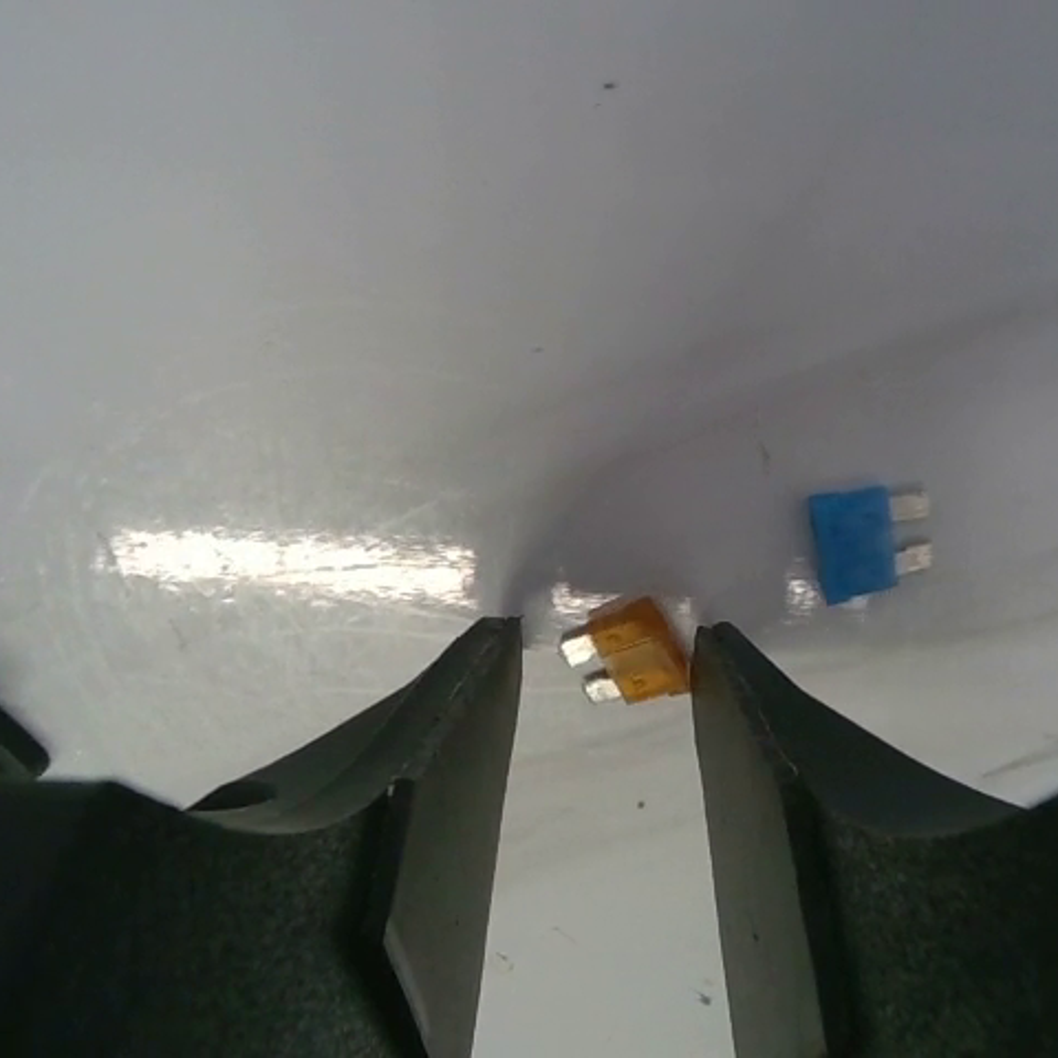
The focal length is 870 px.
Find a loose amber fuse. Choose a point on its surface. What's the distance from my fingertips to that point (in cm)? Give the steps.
Where the fingertips would meet: pixel (588, 640), depth ≈ 14.9 cm
Loose amber fuse: pixel (638, 649), depth ≈ 14.4 cm
Forward = object depth - fingertip depth = 14.4 - 14.9 = -0.5 cm
Right of the fingertips ≈ 0.8 cm
Down from the fingertips ≈ 0.1 cm
Total distance = √(forward² + right² + down²) = √((-0.5)² + 0.8² + 0.1²) = 0.9 cm
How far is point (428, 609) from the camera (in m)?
0.149
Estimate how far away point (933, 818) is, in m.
0.067
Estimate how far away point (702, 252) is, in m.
0.119
